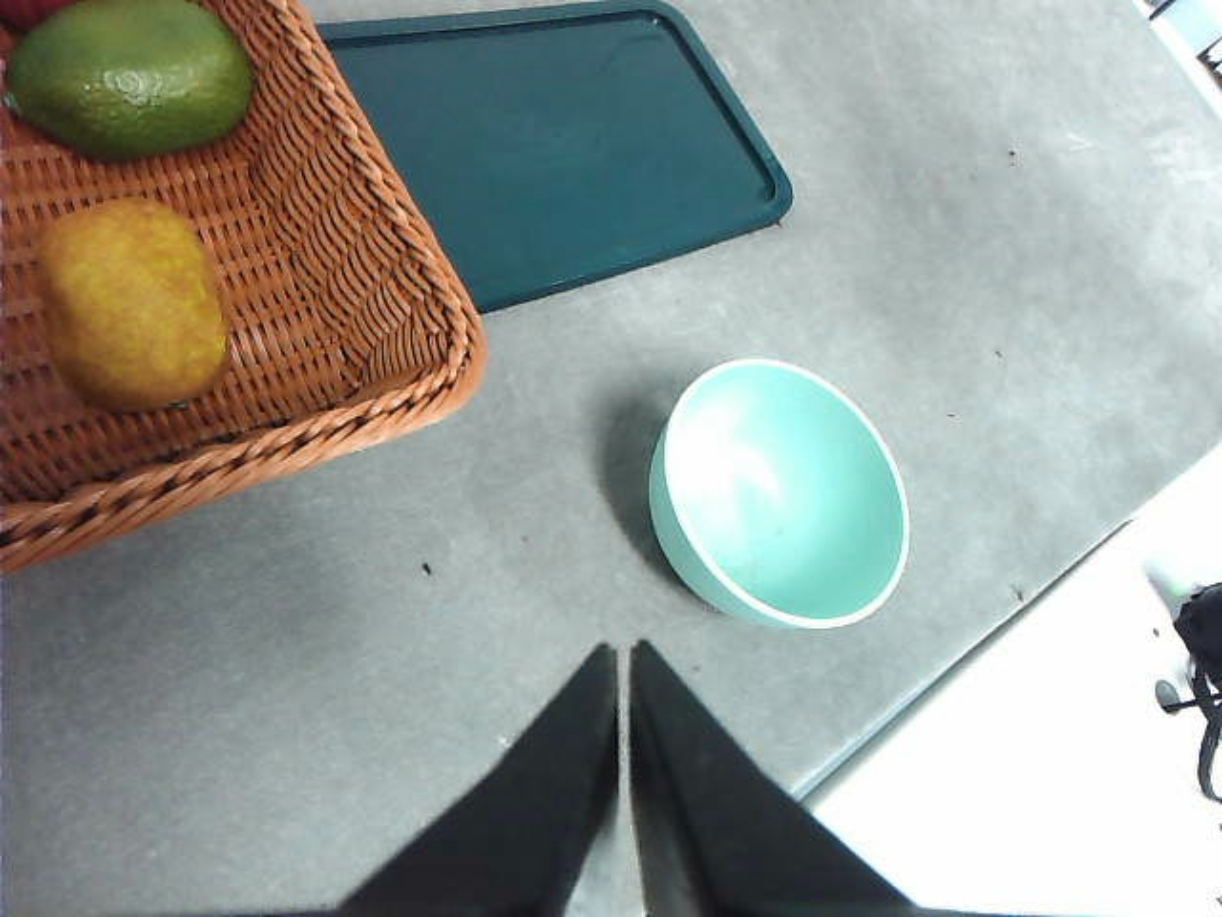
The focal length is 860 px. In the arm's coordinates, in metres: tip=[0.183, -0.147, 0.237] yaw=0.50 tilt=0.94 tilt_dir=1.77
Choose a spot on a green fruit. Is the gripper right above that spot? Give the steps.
Green fruit: pixel (128, 73)
Spot straight below the gripper: (394, 841)
Offset right in the image ≈ -0.134 m
Offset up in the image ≈ 0.238 m
Image right, in the arm's axes = (cos(yaw), sin(yaw)) = (cos(0.50), sin(0.50)) = (0.878, 0.479)
Image up, in the arm's axes = (-sin(yaw), cos(yaw)) = (-0.479, 0.878)
Move = offset right × image right + offset up × image up = -0.134 × (0.878, 0.479) + 0.238 × (-0.479, 0.878) = (-0.232, 0.145) m
New position = tip + move = (0.183, -0.147) + (-0.232, 0.145) = (-0.049, -0.002) m
Length of the move = √((-0.232)² + 0.145²) = 0.274 m
Lined up (within 0.02 m)? 0.274 ≥ 0.02, so no
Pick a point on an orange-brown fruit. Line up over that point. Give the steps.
Orange-brown fruit: pixel (132, 302)
Spot straight below the gripper: (394, 841)
Offset right in the image ≈ -0.111 m
Offset up in the image ≈ 0.147 m
Image right, in the arm's axes = (cos(yaw), sin(yaw)) = (cos(0.50), sin(0.50)) = (0.878, 0.479)
Image up, in the arm's axes = (-sin(yaw), cos(yaw)) = (-0.479, 0.878)
Move = offset right × image right + offset up × image up = -0.111 × (0.878, 0.479) + 0.147 × (-0.479, 0.878) = (-0.168, 0.076) m
New position = tip + move = (0.183, -0.147) + (-0.168, 0.076) = (0.015, -0.071) m
Length of the move = √((-0.168)² + 0.076²) = 0.184 m
Lined up before the move (within 0.02 m)? 0.184 ≥ 0.02, so no
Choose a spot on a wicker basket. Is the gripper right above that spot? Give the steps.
Wicker basket: pixel (363, 287)
Spot straight below the gripper: (394, 841)
Offset right in the image ≈ -0.044 m
Offset up in the image ≈ 0.194 m
Image right, in the arm's axes = (cos(yaw), sin(yaw)) = (cos(0.50), sin(0.50)) = (0.878, 0.479)
Image up, in the arm's axes = (-sin(yaw), cos(yaw)) = (-0.479, 0.878)
Move = offset right × image right + offset up × image up = -0.044 × (0.878, 0.479) + 0.194 × (-0.479, 0.878) = (-0.132, 0.149) m
New position = tip + move = (0.183, -0.147) + (-0.132, 0.149) = (0.051, 0.002) m
Length of the move = √((-0.132)² + 0.149²) = 0.199 m
Lined up (within 0.02 m)? 0.199 ≥ 0.02, so no
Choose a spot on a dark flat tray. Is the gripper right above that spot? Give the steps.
Dark flat tray: pixel (552, 144)
Spot straight below the gripper: (394, 841)
Offset right in the image ≈ 0.036 m
Offset up in the image ≈ 0.336 m
Image right, in the arm's axes = (cos(yaw), sin(yaw)) = (cos(0.50), sin(0.50)) = (0.878, 0.479)
Image up, in the arm's axes = (-sin(yaw), cos(yaw)) = (-0.479, 0.878)
Move = offset right × image right + offset up × image up = 0.036 × (0.878, 0.479) + 0.336 × (-0.479, 0.878) = (-0.129, 0.312) m
New position = tip + move = (0.183, -0.147) + (-0.129, 0.312) = (0.054, 0.165) m
Length of the move = √((-0.129)² + 0.312²) = 0.338 m
Lined up (within 0.02 m)? 0.338 ≥ 0.02, so no
